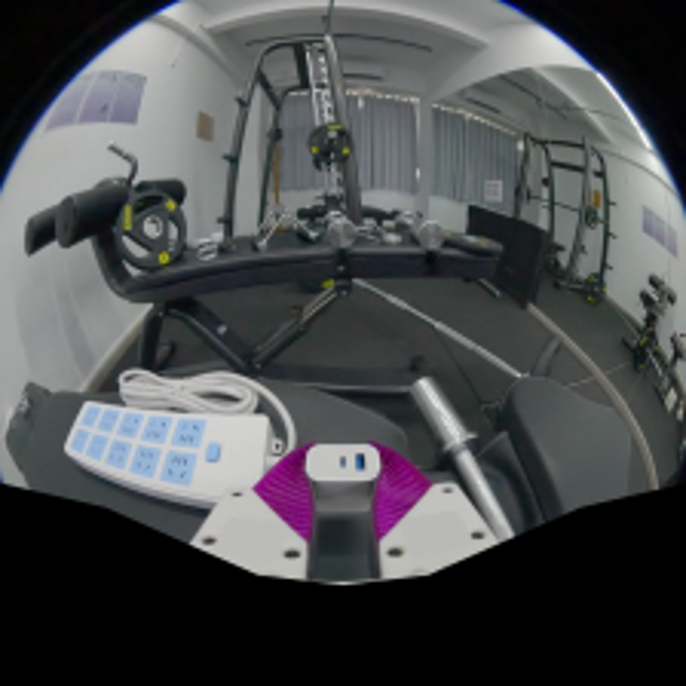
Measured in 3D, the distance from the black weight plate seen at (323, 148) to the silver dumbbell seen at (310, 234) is 1.327 m.
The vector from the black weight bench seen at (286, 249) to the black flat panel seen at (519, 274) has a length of 2.037 m.
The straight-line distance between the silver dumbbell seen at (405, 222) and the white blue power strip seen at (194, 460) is 0.835 m.
